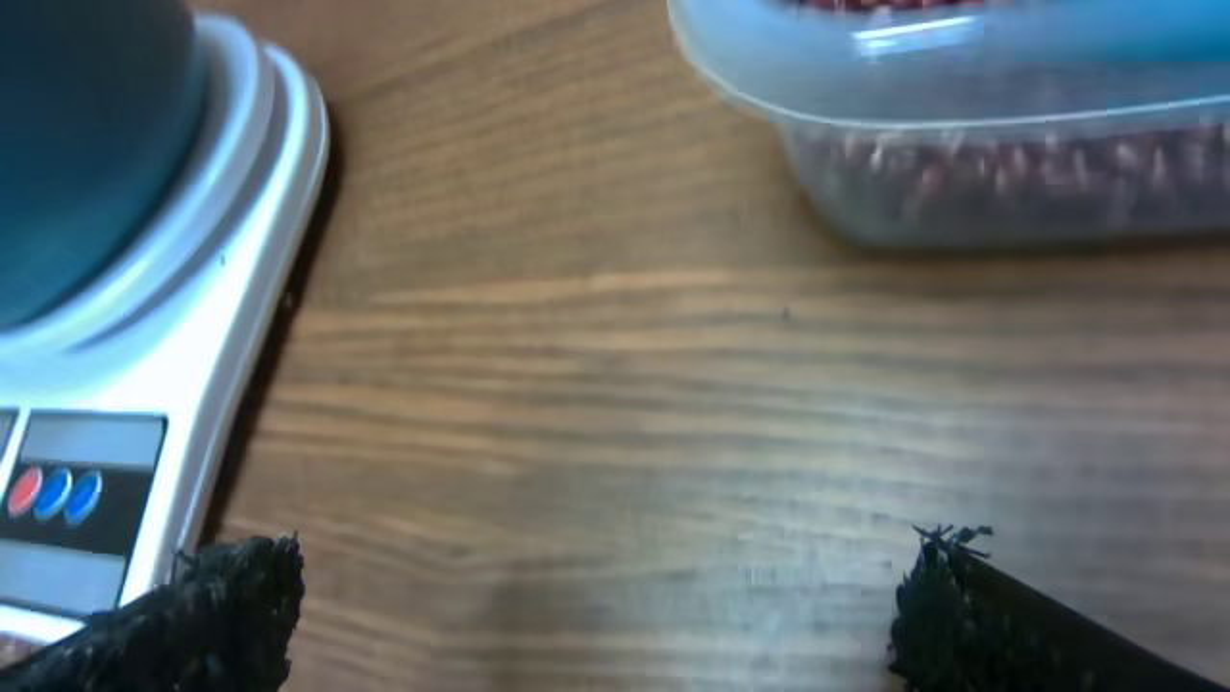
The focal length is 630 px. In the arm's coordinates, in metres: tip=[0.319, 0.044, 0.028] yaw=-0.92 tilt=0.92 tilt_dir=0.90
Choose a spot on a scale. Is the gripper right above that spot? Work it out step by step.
Scale: at (125, 368)
Where the gripper would land: (671, 592)
Gap right in the image: about -0.167 m
Gap up in the image: about 0.065 m
Image right, in the arm's axes = (cos(yaw), sin(yaw)) = (cos(-0.92), sin(-0.92)) = (0.606, -0.796)
Image up, in the arm's axes = (-sin(yaw), cos(yaw)) = (0.796, 0.606)
Move = gap right * image right + gap up * image up = -0.167 * (0.606, -0.796) + 0.065 * (0.796, 0.606) = (-0.049, 0.172) m
New position = tip + move = (0.319, 0.044) + (-0.049, 0.172) = (0.270, 0.216) m
Distance to move = sqrt((-0.049)^2 + 0.172^2) = 0.179 m
Lined up (within 0.02 m)? 0.179 >= 0.02, so no
